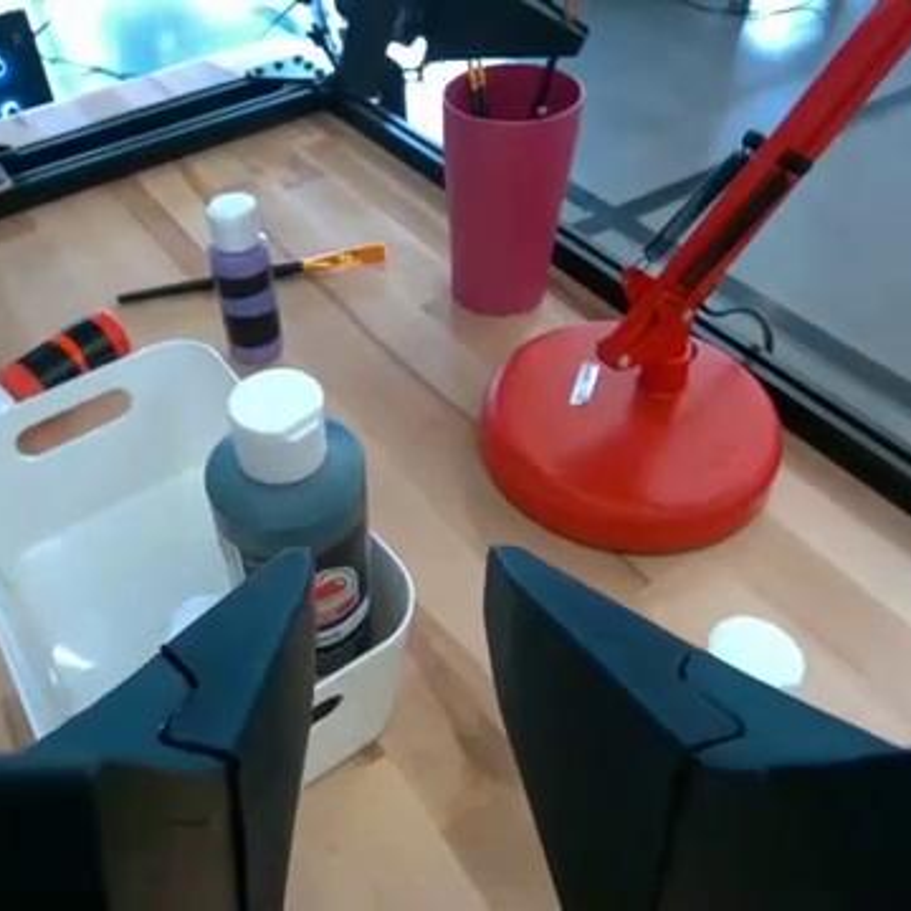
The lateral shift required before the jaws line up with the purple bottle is 66 mm to the left.
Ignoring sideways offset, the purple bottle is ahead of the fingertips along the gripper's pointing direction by 360 mm.
